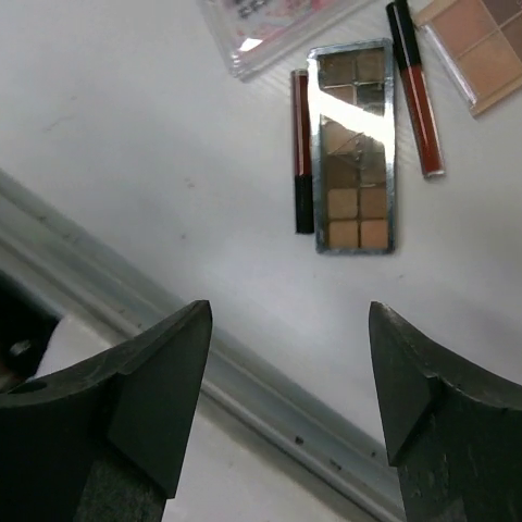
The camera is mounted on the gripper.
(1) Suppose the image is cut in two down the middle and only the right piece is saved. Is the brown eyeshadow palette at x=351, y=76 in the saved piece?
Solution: yes
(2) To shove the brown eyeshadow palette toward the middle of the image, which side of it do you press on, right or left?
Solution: right
